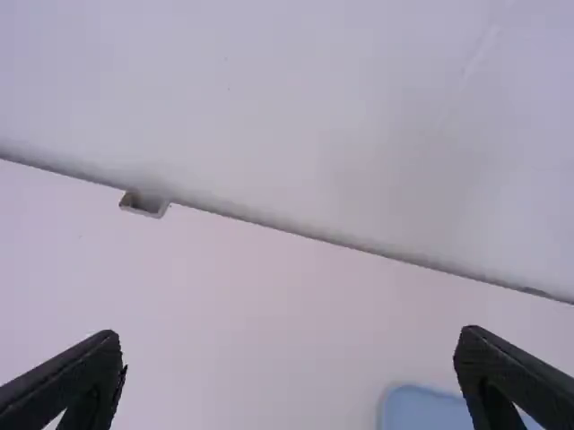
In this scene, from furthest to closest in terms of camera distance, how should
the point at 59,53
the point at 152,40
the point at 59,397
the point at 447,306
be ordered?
1. the point at 447,306
2. the point at 59,53
3. the point at 152,40
4. the point at 59,397

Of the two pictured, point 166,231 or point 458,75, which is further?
point 166,231

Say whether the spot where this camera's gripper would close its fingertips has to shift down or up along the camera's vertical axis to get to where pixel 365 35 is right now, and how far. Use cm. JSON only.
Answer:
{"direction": "up", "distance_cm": 18.7}

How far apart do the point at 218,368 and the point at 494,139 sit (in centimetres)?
36.9

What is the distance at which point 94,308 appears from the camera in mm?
403

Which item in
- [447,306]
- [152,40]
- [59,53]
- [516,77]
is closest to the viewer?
[516,77]

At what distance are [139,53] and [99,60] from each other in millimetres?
53

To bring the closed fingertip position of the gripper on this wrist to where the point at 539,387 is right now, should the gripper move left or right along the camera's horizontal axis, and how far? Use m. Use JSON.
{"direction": "right", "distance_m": 0.045}

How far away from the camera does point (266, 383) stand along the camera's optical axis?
380mm

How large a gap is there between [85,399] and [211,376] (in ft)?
1.064

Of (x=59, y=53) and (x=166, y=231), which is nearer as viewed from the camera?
(x=59, y=53)

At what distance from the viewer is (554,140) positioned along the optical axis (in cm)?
32.4

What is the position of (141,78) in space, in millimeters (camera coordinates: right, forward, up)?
(-157, 375, 151)

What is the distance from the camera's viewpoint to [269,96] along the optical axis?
356mm

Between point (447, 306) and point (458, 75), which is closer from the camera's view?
point (458, 75)

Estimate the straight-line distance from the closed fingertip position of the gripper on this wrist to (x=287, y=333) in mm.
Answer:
335

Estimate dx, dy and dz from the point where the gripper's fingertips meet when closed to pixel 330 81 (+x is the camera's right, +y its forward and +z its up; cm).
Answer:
(3.9, 23.4, 16.3)

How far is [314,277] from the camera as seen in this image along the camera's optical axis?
0.464 meters

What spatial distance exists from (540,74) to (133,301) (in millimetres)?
462

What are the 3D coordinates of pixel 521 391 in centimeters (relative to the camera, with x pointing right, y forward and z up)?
(4.6, 6.9, -3.4)

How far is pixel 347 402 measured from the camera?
37.9 cm

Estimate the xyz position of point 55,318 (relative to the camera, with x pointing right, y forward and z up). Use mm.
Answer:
(-262, 391, -112)

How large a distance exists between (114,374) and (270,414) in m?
0.319

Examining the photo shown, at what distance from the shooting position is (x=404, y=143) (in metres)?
0.365

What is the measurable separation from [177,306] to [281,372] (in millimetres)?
143

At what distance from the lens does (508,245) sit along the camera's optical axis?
0.448 meters

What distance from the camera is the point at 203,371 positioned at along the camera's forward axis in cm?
37.9
